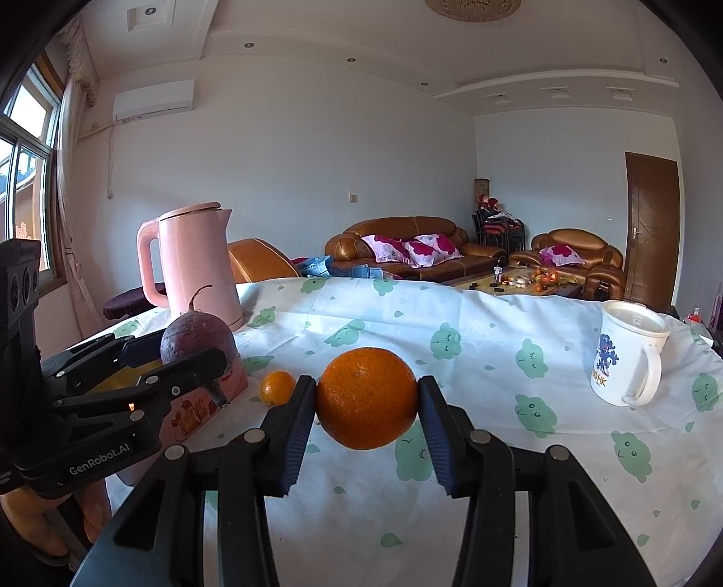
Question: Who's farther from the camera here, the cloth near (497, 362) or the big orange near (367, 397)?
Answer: the cloth

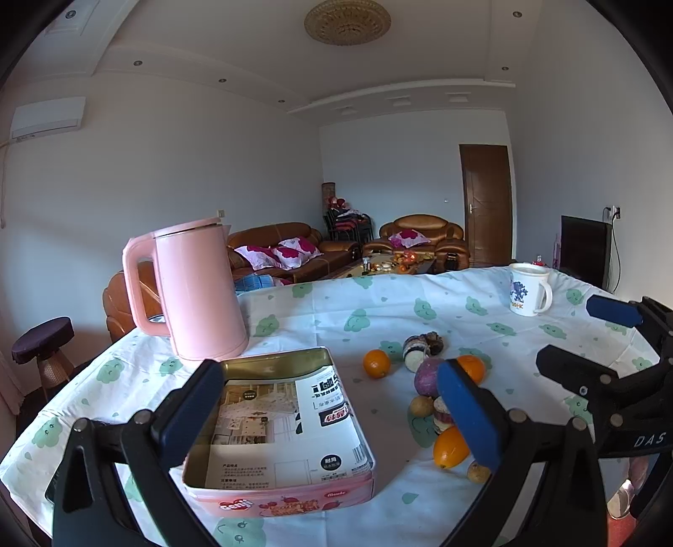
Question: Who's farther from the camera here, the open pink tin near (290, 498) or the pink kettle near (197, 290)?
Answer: the pink kettle

